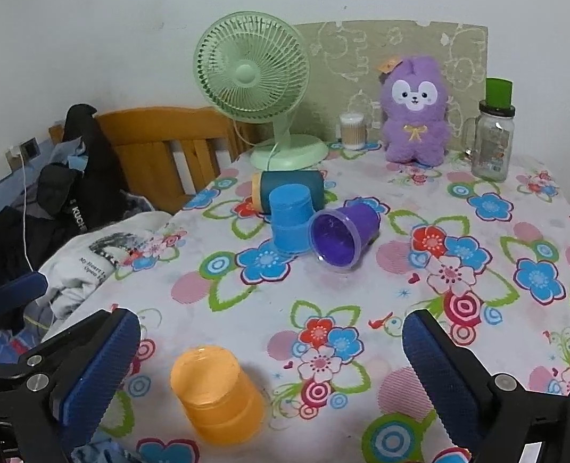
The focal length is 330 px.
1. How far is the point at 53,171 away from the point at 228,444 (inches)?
42.0 inches
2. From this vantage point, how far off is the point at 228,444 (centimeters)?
23.6 centimeters
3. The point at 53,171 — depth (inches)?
35.5 inches
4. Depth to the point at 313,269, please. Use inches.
16.4 inches
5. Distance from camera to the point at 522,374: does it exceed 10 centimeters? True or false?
True
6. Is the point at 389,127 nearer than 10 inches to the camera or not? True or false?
False
